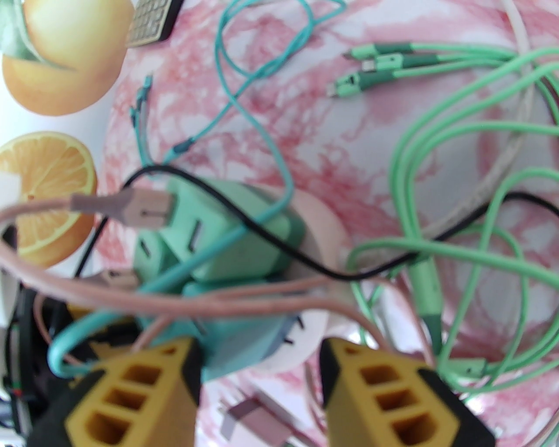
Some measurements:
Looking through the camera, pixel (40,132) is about 37.6 centimetres away.
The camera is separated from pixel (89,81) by 40.5 centimetres.
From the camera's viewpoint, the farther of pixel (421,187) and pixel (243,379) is pixel (243,379).
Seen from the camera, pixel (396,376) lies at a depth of 6.1 centimetres.
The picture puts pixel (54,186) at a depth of 43.3 centimetres.
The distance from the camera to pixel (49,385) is 8.3 centimetres.
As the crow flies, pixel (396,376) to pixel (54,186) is 56.8 centimetres.
